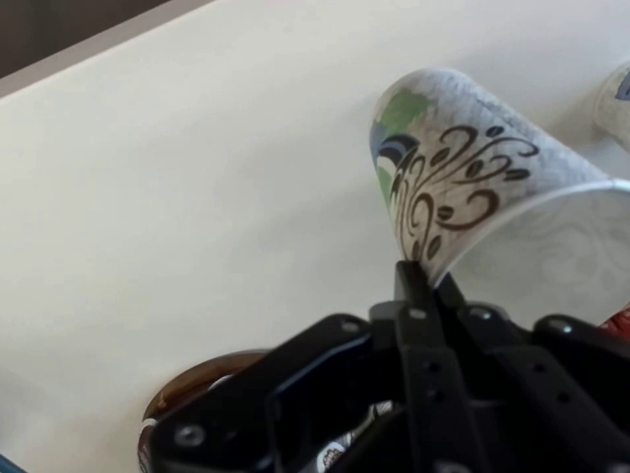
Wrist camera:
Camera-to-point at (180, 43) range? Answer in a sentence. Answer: The distance from the camera to the point at (180, 43) comes out to 27.0 cm.
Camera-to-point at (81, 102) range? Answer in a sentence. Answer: The distance from the camera to the point at (81, 102) comes out to 27.9 cm.
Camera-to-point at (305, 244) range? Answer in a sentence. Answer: The distance from the camera to the point at (305, 244) comes out to 38.0 cm.
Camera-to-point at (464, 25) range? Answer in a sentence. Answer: The distance from the camera to the point at (464, 25) comes out to 29.7 cm.
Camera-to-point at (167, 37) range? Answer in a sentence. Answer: The distance from the camera to the point at (167, 37) comes out to 26.7 cm.
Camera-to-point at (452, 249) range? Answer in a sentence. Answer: The distance from the camera to the point at (452, 249) comes out to 14.1 cm.
